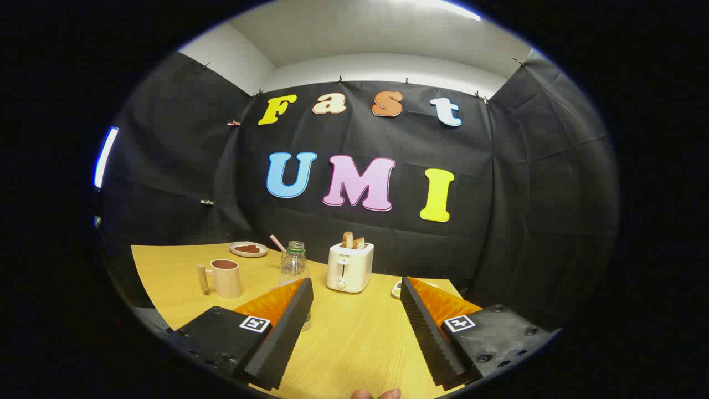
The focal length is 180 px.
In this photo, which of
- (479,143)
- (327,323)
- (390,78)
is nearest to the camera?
(327,323)

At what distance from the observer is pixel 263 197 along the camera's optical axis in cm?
101.6

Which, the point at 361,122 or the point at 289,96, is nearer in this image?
the point at 361,122

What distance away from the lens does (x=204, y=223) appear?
3.287 feet

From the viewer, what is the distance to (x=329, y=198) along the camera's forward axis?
3.059ft

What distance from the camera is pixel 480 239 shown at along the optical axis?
2.583 ft

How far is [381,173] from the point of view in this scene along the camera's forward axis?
90.0 centimetres

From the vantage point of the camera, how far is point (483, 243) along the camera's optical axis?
2.564 ft

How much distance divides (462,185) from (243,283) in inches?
41.49

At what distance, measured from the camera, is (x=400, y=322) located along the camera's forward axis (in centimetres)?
34.8

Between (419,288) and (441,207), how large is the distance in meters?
0.812

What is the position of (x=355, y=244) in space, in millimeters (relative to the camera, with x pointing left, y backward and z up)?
(11, -603, -148)

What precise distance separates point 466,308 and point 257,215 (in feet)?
3.818

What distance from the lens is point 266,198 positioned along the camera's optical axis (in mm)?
1010

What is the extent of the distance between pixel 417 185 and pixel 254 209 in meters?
0.979

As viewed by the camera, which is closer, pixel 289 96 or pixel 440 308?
pixel 440 308

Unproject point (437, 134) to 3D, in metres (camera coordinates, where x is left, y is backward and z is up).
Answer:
(-0.444, -0.883, 0.468)

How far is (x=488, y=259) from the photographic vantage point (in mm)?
747

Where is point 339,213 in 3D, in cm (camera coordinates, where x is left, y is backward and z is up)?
(9.8, -91.5, -4.0)

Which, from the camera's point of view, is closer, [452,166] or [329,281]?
[329,281]

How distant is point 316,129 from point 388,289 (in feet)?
3.432

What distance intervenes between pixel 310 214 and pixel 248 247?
0.391 metres

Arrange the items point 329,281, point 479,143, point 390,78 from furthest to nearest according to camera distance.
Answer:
point 390,78 > point 479,143 > point 329,281
